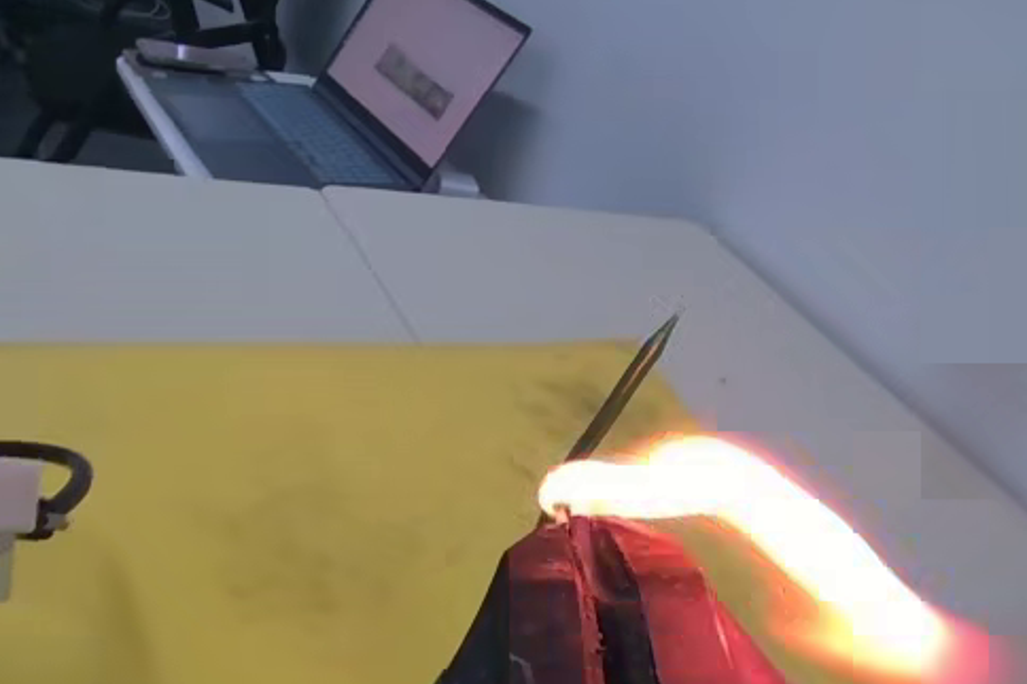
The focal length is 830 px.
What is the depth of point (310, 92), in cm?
110.1
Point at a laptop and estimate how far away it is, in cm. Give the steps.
Position in the image: (425, 49)
Opposite edges: (199, 156), (526, 25)
Apparent size = √((526 - 199)² + (156 - 25)²) = 352 px
True size ≈ 38.7 cm
Distance = focal length × true size / apparent size = 830 × 38.7 / 352 = 91.3 cm
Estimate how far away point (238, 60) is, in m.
1.10
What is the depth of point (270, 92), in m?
1.06
